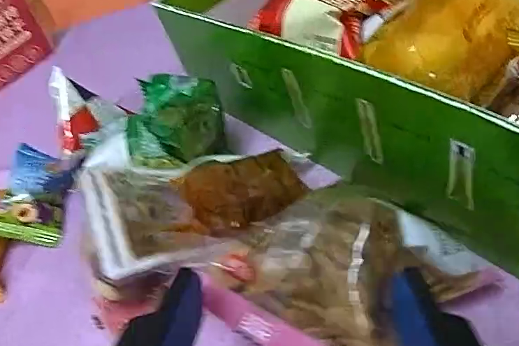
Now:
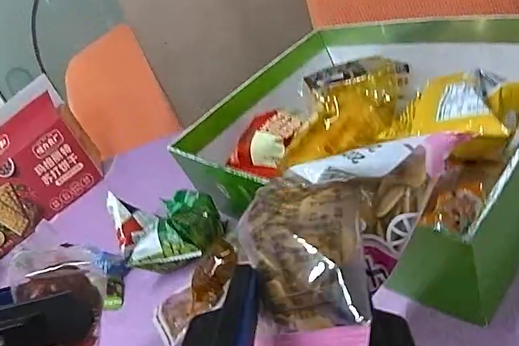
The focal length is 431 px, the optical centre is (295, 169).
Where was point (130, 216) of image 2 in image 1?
[83, 105]
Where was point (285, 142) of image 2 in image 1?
[342, 18]
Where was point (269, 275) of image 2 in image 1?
moved
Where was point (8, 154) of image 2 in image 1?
out of view
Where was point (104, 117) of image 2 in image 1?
out of view
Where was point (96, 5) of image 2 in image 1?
out of view
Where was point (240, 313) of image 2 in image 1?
on the gripper
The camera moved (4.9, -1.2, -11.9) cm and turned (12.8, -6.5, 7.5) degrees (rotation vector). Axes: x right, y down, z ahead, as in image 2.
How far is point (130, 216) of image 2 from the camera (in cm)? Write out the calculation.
In image 1: (83, 105)
Lens distortion: too large to triangulate
Depth ≈ 36.2 cm
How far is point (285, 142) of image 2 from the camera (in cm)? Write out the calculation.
In image 1: (342, 18)
Lens distortion: too large to triangulate
Depth ≈ 33.3 cm
